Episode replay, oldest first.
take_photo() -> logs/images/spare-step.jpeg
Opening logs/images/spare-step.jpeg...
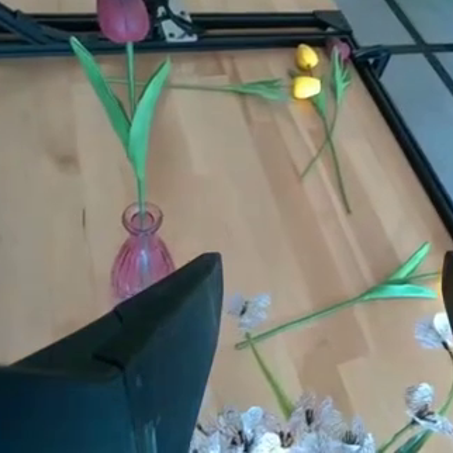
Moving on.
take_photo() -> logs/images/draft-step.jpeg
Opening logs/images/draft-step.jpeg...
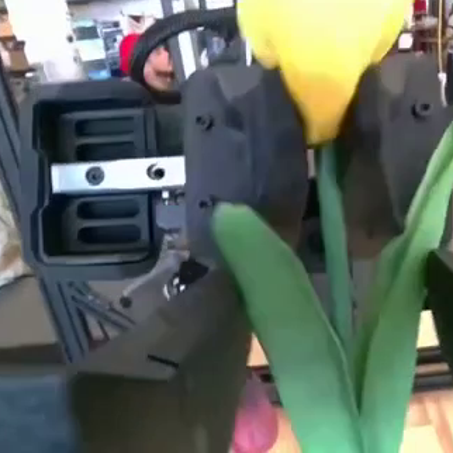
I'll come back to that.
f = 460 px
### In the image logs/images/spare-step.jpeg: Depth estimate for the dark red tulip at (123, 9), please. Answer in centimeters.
The distance from the camera to the dark red tulip at (123, 9) comes out to 30.4 cm.

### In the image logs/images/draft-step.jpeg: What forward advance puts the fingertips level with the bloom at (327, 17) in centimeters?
The bloom at (327, 17) lies ahead of the gripper tips, along the gripper axis, by 0.8 cm.

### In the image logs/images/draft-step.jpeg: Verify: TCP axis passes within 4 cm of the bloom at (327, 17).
No

